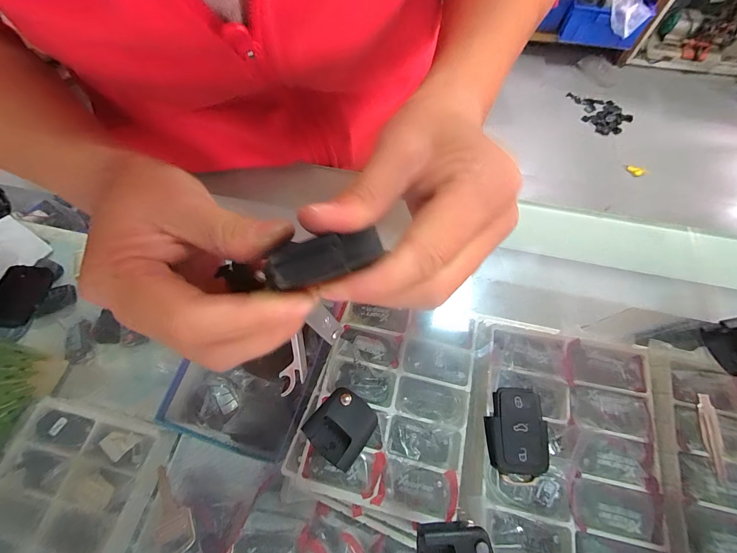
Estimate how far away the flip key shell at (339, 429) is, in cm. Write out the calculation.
Edges: (365, 401), (320, 455)
Actual size ≈ 4.1 cm
Size in the image = √((365 − 320)² + (455 − 401)²) = 70 px
Focal length ≈ 310 px
Distance from the camera = focal length × actual size / size in the image = 310 × 4.1 / 70 = 18.2 cm
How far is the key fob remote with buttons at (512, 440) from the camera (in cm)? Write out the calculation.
Edges: (515, 387), (525, 482)
Actual size ≈ 5.4 cm
Size in the image = √((525 − 515)² + (482 − 387)²) = 96 px
Distance from the camera = focal length × actual size / size in the image = 310 × 5.4 / 96 = 17.4 cm
